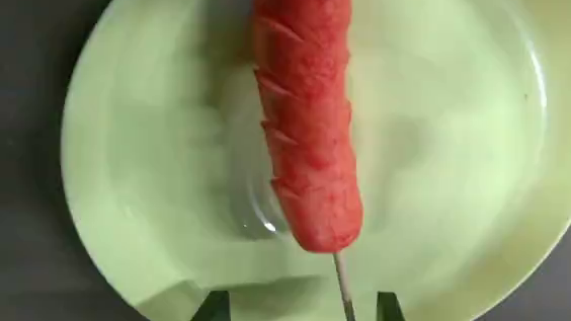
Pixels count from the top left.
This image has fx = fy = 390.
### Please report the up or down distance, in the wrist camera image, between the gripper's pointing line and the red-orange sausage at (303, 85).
up: 82 mm

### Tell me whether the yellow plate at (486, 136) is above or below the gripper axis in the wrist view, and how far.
up: 69 mm

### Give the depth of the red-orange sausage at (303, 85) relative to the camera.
approx. 105 mm

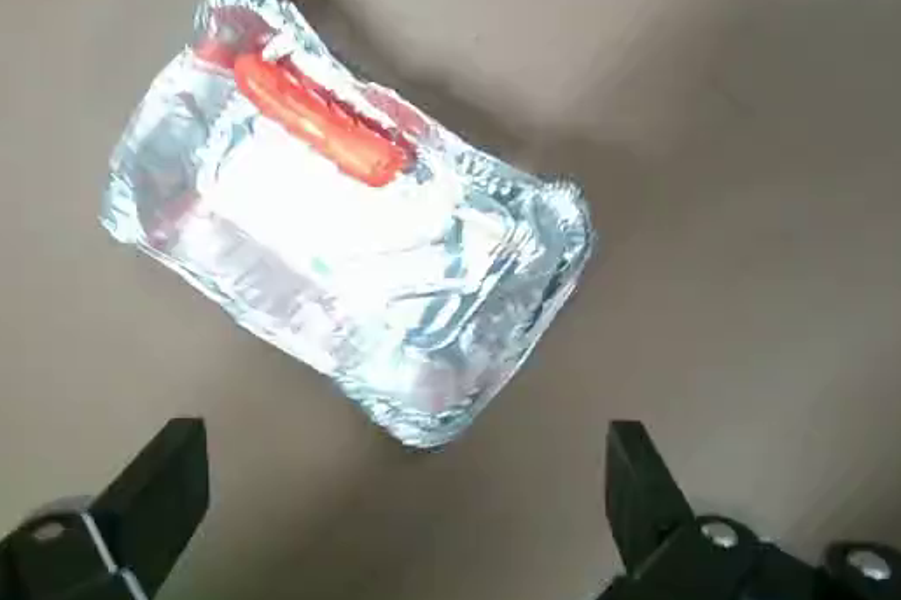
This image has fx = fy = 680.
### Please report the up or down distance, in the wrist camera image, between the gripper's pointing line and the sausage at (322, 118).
up: 73 mm

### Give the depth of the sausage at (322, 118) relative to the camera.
approx. 337 mm

